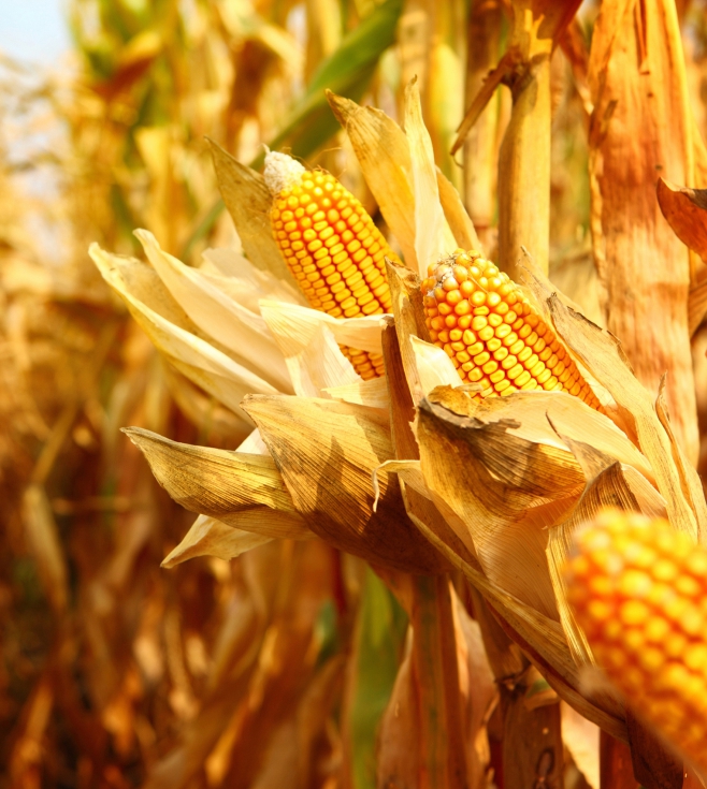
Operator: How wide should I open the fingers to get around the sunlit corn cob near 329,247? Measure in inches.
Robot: 2 in.
